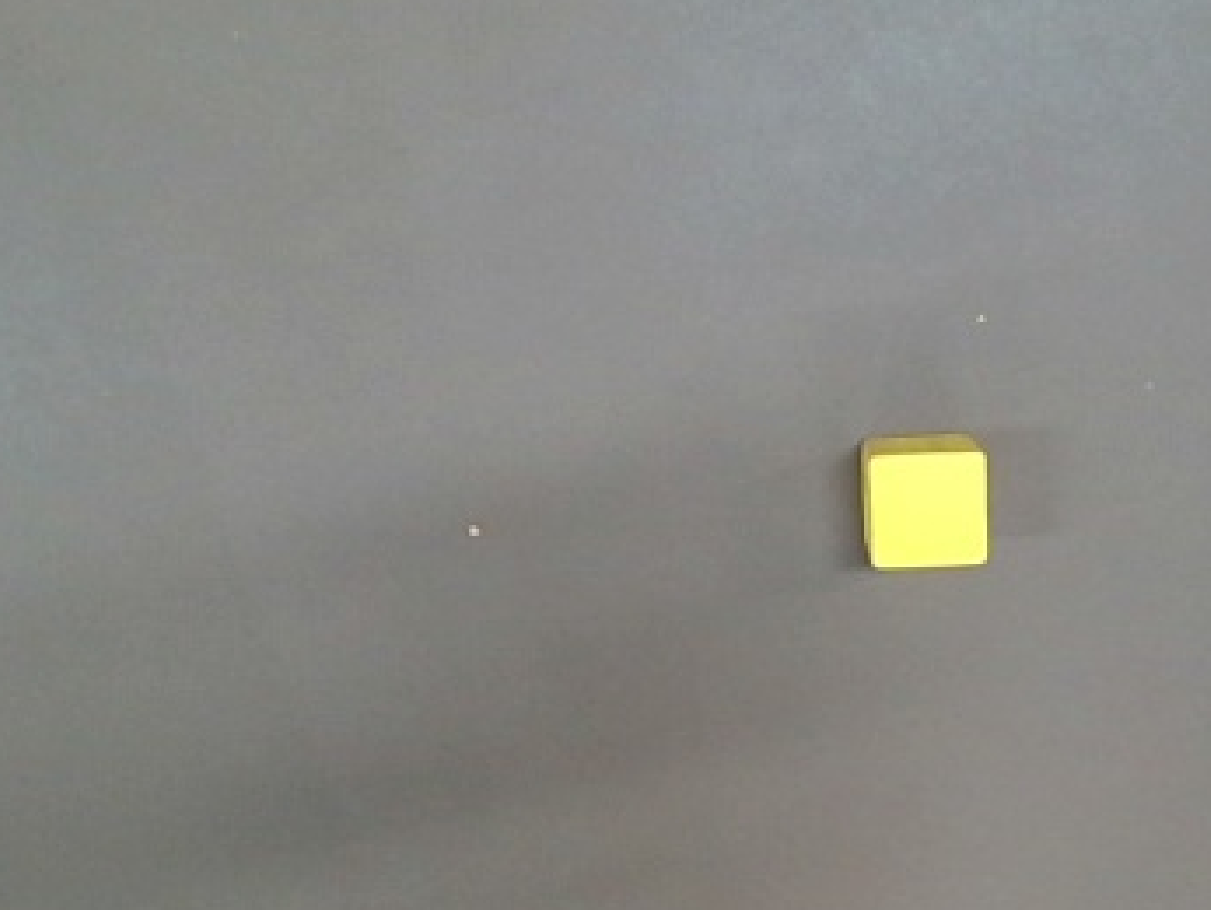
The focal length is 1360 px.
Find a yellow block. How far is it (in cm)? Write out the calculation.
Position in the image: (922, 477)
Opposite edges: (922, 435), (928, 564)
Size in pixels = sqrt((928 - 922)^2 + (564 - 435)^2) = 129 px
Actual size ≈ 5.6 cm
Distance = focal length * actual size / size in pixels = 1360 * 5.6 / 129 = 59.0 cm
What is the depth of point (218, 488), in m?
0.614
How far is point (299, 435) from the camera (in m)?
0.608
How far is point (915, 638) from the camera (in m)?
0.640
